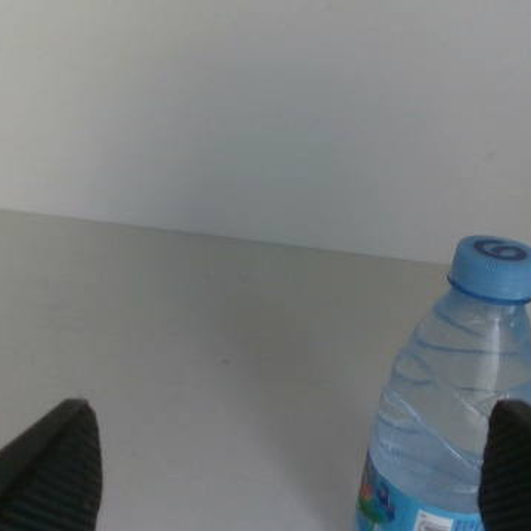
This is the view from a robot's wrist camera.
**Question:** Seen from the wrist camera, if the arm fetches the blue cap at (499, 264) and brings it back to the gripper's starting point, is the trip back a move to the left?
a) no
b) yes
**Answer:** b

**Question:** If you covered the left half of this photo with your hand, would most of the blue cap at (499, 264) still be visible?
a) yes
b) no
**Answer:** a

